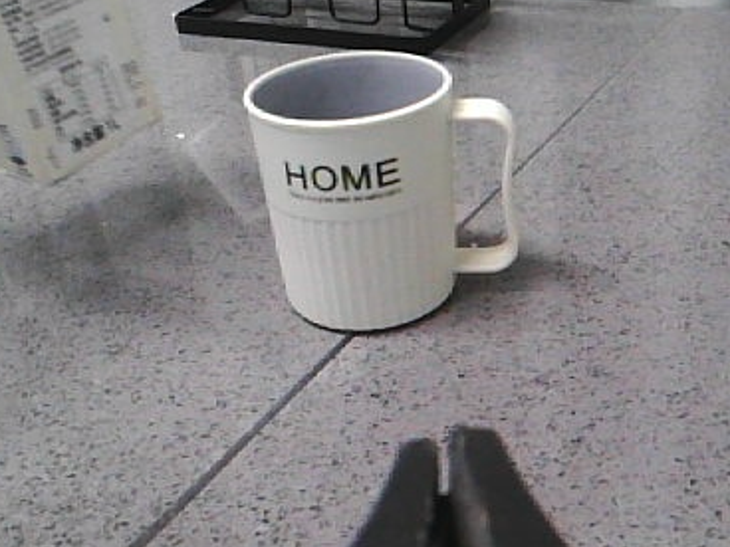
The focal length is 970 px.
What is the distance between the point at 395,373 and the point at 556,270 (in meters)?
0.098

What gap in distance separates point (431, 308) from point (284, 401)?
0.253 ft

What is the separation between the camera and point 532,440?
13.40 inches

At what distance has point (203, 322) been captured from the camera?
16.73 inches

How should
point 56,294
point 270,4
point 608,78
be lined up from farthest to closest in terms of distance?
point 270,4 > point 608,78 > point 56,294

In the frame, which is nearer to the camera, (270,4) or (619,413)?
(619,413)

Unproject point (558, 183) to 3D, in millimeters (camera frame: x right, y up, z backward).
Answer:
(101, 47, -505)

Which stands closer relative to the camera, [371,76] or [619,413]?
[619,413]

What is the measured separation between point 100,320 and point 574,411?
0.209 meters

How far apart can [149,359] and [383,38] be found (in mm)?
375

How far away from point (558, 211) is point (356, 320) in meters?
0.135

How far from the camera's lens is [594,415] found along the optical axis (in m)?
0.348

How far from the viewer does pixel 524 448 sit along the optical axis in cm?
33.7

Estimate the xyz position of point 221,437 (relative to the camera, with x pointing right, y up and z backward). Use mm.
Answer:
(-52, -59, -361)

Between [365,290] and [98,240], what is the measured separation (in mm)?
169

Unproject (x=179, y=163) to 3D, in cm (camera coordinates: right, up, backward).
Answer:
(-10.5, 6.3, -56.7)

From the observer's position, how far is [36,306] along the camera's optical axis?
0.449 meters

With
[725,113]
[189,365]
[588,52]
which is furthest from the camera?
[588,52]

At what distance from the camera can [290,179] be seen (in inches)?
14.75

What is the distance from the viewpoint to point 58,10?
42.4 centimetres

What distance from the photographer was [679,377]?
36.1cm

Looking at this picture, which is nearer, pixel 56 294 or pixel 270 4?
pixel 56 294

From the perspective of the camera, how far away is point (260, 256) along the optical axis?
0.468 meters
